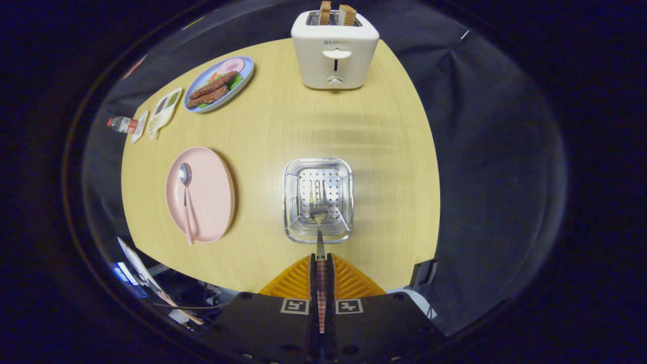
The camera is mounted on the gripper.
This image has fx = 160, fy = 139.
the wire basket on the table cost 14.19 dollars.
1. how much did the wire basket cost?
the wire basket cost 14.19 dollars.
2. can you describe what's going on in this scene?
a gripper is reaching over a light wooden table and holding a utensil above a wire basket. around the table there are a few kitchen things and some food, including plates and a white appliance at the far end. the area around the table is covered in dark material.
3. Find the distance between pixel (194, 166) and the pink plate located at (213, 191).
8.6 cm
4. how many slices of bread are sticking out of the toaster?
two slices
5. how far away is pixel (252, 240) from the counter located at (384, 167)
29.2 cm
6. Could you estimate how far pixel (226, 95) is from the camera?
23.2 cm
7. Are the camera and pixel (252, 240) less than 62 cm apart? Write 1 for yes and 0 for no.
1
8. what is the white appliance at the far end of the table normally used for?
it's normally used for toasting slices of bread.
